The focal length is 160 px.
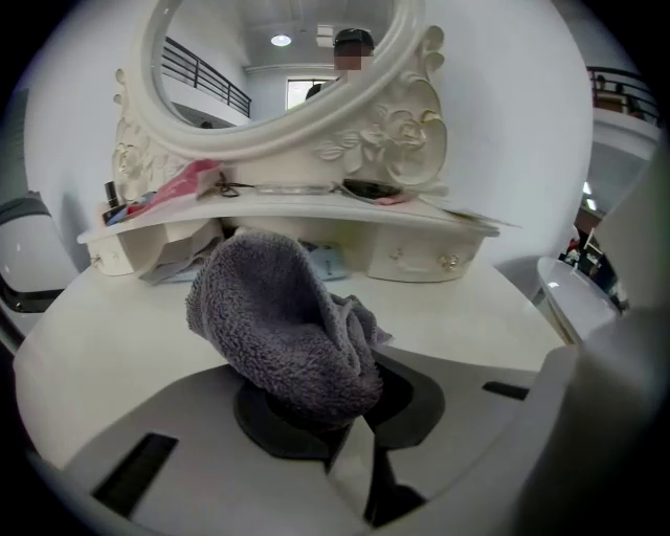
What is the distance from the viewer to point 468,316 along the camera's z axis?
0.500ft

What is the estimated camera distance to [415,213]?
14.1 centimetres

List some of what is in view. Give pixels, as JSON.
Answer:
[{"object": "cloth", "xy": [284, 325]}]

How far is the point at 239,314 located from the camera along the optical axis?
0.200ft

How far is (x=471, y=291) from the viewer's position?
190mm

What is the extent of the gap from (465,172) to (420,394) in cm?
40.6

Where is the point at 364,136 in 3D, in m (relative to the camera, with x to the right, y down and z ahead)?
(0.044, -0.190, 0.190)

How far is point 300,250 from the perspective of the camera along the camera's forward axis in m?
0.078

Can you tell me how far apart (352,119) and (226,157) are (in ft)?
0.616

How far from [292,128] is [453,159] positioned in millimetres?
306

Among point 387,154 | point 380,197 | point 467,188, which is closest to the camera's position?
point 380,197

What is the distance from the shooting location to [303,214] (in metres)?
0.140

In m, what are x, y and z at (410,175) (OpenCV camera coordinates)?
(0.124, -0.150, 0.222)

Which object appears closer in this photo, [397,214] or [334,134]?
[397,214]

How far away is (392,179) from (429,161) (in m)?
0.076

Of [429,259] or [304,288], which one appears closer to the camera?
[304,288]

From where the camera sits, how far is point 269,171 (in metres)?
0.209

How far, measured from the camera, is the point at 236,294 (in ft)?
0.211
